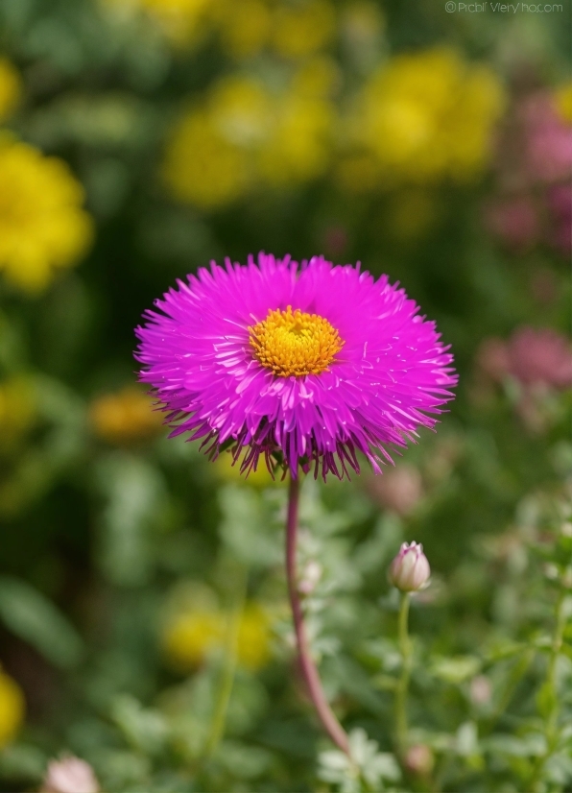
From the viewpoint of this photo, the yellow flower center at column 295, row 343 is seventeen centimetres away.
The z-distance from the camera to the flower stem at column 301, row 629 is eighteen centimetres.
